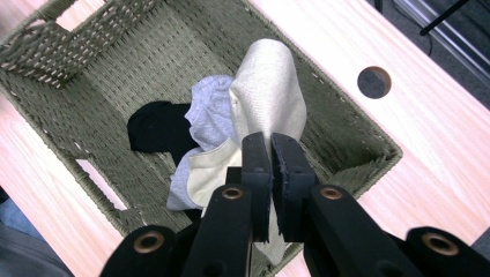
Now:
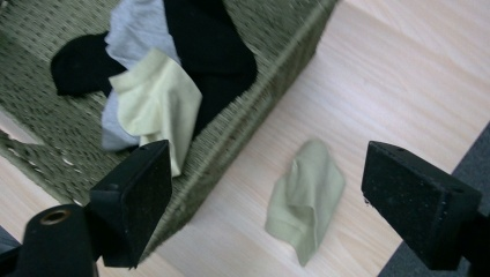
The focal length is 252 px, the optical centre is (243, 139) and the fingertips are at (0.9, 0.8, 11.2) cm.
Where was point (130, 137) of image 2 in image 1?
[192, 204]
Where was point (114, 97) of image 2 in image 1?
[186, 168]
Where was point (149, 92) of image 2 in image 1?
[218, 173]
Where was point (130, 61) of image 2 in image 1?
[207, 145]
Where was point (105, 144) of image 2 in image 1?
[169, 205]
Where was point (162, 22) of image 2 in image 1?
[232, 107]
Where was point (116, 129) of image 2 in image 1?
[181, 194]
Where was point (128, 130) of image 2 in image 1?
[193, 199]
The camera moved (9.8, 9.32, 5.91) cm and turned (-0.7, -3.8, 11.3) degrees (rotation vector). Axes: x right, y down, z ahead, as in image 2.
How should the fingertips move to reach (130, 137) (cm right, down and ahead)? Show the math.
In image 1: (192, 204)
Lens distortion: small
Corrected for the turn = (192, 204) rotated by (0.7, 3.8, -11.3) degrees = (222, 207)
Disparity in x = 222 - 130 = 92 px
Pixels from centre = 222 - 243 = -21 px
Depth = (focal length * move right - pixels from centre * move ahead) / disparity = (252 * 9.8 - (-21) * 5.91) / 92 = (2469.6 - (-124.11)) / 92 = 2593.71 / 92 = 28.2 cm
Right of the camera ≈ -12.8 cm
Down from the camera ≈ -0.2 cm
From the fingertips = (right, down, depth) - fingertips = (-12.8, -0.2, 28.2) - (0.9, 0.8, 11.2) = (-13.7, -1.0, 17.0) cm
Between the fingers? no
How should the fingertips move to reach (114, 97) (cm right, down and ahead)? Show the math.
In image 1: (186, 168)
Lens distortion: small
Corrected for the turn = (186, 168) rotated by (0.7, 3.8, -11.3) degrees = (210, 173)
Disparity in x = 210 - 114 = 96 px
Pixels from centre = 210 - 243 = -33 px
Depth = (focal length * move right - pixels from centre * move ahead) / disparity = (252 * 9.8 - (-33) * 5.91) / 96 = (2469.6 - (-195.03)) / 96 = 2664.63 / 96 = 27.8 cm
Right of the camera = (x - centre x) * depth / focal length = (114 - 243) * 27.8 / 252 = -14.2 cm
Down from the camera = (y - centre y) * depth / focal length = (97 - 139) * 27.8 / 252 = -4.6 cm
From the fingertips = (right, down, depth) - fingertips = (-14.2, -4.6, 27.8) - (0.9, 0.8, 11.2) = (-15.1, -5.4, 16.6) cm
Between the fingers? no
